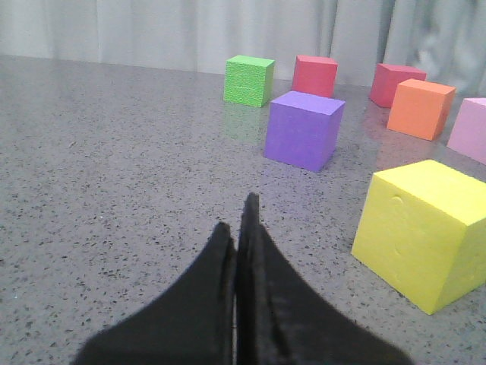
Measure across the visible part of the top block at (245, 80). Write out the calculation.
Real size ≈ 7.3 cm
Edge pixels: (225, 78), (272, 83)
Size in the image = √((272 − 225)² + (83 − 78)²) = 47 px
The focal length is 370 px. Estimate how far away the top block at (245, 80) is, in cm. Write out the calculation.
Distance = focal length × real size ÷ size in the image = 370 × 7.3 ÷ 47 = 57.5 cm
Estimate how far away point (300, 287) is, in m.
0.08
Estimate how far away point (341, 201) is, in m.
0.32
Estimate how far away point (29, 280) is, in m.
0.21
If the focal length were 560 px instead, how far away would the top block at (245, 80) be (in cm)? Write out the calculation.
Distance = focal length × real size ÷ size in the image = 560 × 7.3 ÷ 47 = 87.0 cm
